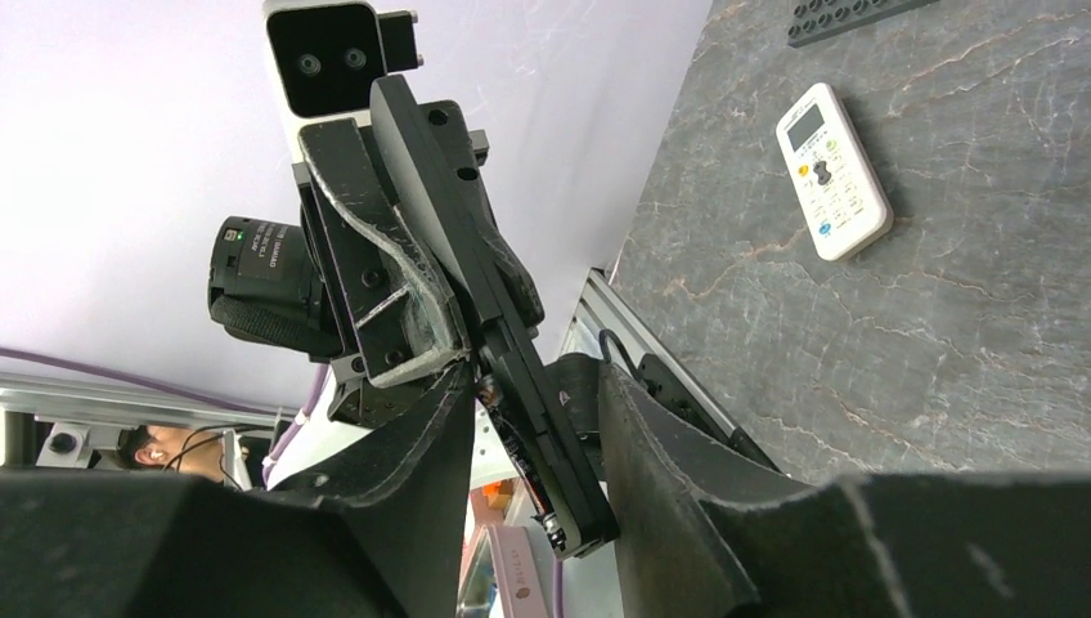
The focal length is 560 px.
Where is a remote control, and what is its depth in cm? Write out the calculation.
Position in the image: (847, 209)
Edge pixels: (795, 187), (866, 155)
Span in pixels = √((866 - 795)² + (187 - 155)²) = 78 px
Physical span ≈ 4.8 cm
Depth = focal length × physical span / span in pixels = 560 × 4.8 / 78 = 34.5 cm
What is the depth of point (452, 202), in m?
0.151
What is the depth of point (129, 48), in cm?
52.7
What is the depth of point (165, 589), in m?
0.032
